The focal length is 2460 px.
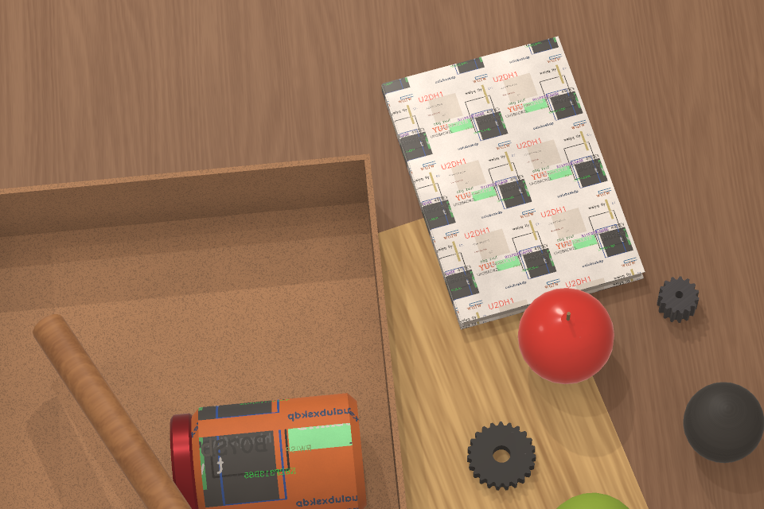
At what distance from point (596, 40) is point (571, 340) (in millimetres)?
281

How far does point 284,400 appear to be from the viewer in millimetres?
1702

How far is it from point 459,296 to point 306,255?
4.67 inches

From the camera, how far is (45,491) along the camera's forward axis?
1.747 m

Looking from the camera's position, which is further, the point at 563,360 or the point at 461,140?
the point at 461,140

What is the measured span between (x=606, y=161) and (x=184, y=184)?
32.0cm

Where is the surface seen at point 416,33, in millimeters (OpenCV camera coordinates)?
(27, -171, 1896)

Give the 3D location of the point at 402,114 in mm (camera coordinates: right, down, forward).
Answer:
(15, -105, 1853)

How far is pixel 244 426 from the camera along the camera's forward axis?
1676mm

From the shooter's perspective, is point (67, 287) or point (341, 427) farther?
point (67, 287)

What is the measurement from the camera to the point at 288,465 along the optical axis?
1.666 metres

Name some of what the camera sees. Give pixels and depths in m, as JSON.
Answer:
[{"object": "gear", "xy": [495, 468], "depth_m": 1.741}]

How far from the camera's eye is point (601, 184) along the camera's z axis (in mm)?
1826

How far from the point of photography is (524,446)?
174.7 centimetres

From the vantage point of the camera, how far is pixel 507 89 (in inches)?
73.22

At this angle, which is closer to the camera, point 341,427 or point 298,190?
point 341,427

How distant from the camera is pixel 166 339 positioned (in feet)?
5.881

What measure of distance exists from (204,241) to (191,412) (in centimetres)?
13.5
